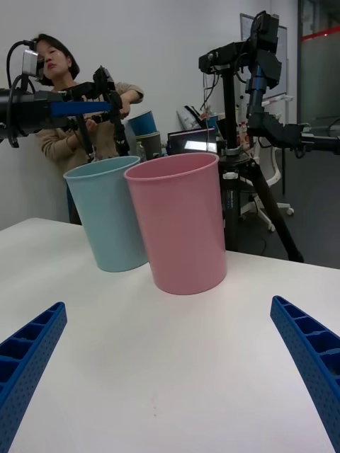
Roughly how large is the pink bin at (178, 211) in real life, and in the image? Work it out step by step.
Physical span ≈ 26.0 cm
Edges: (170, 156), (180, 293)
Span in the image = sqrt((180 - 170)^2 + (293 - 156)^2) = 137 px
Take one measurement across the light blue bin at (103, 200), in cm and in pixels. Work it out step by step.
Physical span ≈ 24.8 cm
Edges: (101, 160), (109, 271)
Span in the image = sqrt((109 - 101)^2 + (271 - 160)^2) = 111 px
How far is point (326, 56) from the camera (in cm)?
445.5
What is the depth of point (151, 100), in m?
2.233
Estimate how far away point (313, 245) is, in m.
1.931
